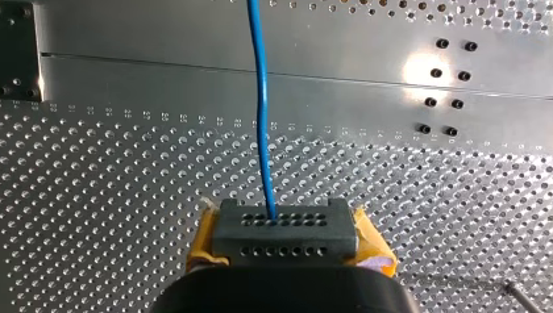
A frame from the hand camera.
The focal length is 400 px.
Question: how far away is the surface at (x=279, y=16) from the camera in this shot
No need to be exact.
Answer: ~408 millimetres

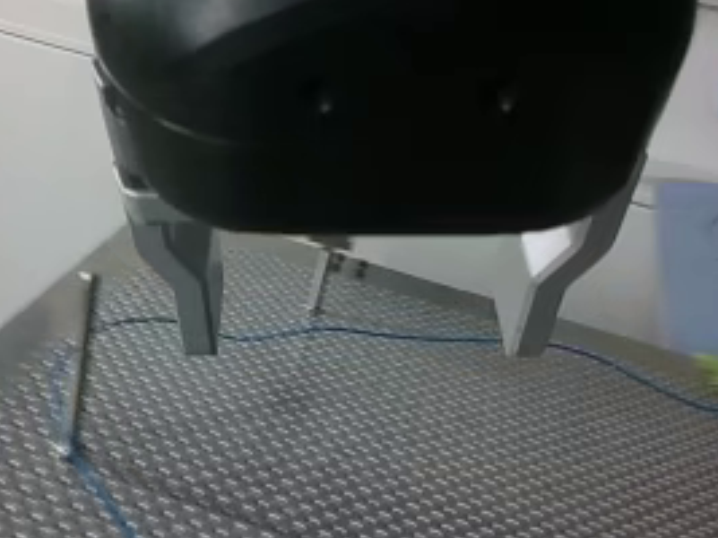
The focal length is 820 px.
Question: how far away is the upright post at pixel (x=79, y=361) from the camera in this shot
No need to be exact.
Answer: ~561 millimetres

